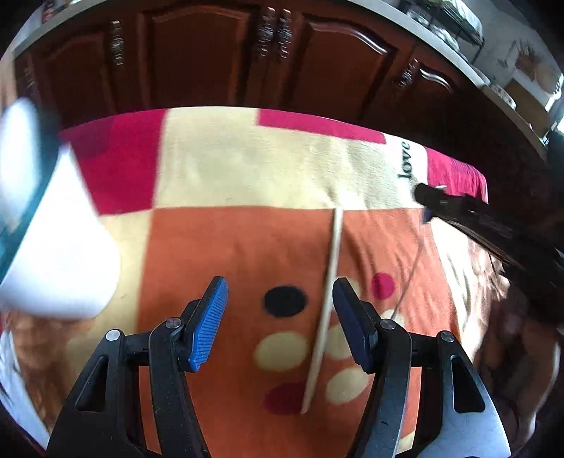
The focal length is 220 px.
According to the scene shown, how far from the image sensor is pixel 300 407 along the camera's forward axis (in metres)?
0.13

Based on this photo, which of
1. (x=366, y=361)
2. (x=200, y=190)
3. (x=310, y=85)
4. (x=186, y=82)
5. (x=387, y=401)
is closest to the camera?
(x=387, y=401)

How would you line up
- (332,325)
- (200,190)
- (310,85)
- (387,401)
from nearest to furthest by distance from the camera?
(387,401) < (332,325) < (200,190) < (310,85)

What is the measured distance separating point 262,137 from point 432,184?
0.25 meters

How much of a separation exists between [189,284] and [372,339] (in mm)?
139

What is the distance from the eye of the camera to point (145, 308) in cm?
14.0

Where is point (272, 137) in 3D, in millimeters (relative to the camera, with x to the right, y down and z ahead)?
(-7, -94, 205)

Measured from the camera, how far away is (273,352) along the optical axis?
0.480 ft

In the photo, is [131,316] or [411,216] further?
[411,216]

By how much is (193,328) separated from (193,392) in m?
0.09

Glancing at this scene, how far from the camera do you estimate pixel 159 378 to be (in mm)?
48

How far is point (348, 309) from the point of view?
93mm

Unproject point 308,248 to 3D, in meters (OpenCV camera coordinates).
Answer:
(0.027, 0.016, 0.197)

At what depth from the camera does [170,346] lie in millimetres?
63

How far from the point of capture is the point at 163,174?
18.4cm

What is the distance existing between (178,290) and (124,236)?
0.07 metres

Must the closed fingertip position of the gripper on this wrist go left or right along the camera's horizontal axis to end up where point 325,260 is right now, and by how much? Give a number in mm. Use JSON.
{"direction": "right", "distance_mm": 42}

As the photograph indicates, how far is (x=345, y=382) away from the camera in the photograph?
0.14m

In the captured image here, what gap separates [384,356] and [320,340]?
104 mm

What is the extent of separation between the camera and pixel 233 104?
1.809ft

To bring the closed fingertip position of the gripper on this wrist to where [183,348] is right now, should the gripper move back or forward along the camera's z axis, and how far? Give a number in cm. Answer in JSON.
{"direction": "back", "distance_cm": 6.3}

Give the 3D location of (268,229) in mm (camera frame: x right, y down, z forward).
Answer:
(-9, -1, 197)

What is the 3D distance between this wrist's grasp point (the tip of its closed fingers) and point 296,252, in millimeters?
66

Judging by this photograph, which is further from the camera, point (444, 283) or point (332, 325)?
point (444, 283)

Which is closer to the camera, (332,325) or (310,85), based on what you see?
(332,325)

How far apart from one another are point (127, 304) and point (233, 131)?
0.18 m

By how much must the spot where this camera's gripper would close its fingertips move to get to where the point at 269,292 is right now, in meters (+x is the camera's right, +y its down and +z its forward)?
(-0.007, 0.015, 0.039)
